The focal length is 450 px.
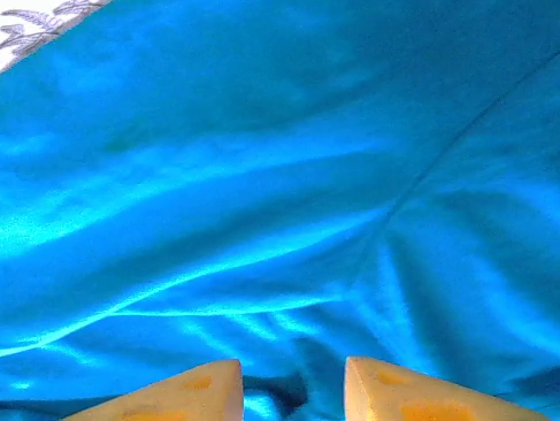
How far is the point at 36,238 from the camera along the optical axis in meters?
0.19

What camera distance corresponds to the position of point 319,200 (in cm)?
14.4

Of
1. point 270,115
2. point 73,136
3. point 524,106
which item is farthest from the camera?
point 73,136

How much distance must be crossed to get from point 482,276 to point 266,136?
7.9 centimetres

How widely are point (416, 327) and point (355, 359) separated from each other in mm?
65

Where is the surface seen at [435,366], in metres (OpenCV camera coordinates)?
(0.051, 0.051, 0.146)

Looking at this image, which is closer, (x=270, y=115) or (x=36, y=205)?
(x=270, y=115)

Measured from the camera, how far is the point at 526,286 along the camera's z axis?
0.13 meters

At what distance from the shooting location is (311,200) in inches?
5.71

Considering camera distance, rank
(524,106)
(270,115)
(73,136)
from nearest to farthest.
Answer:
(524,106)
(270,115)
(73,136)

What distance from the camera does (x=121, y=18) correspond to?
150 mm

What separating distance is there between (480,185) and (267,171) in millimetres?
65

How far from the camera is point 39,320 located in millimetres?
197

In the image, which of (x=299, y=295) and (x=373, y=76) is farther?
(x=299, y=295)

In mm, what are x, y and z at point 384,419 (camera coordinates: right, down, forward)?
(15, 31, 65)

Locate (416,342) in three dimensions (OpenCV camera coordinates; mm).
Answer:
(45, 43, 146)

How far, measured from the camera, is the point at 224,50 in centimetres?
13.8

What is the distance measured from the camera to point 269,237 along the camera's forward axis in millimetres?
151

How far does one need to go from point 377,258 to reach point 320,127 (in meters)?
0.05

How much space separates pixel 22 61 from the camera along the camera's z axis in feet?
0.56

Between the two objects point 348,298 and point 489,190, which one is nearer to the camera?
point 489,190

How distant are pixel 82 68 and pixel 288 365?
13.2 cm

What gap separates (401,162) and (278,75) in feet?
0.15
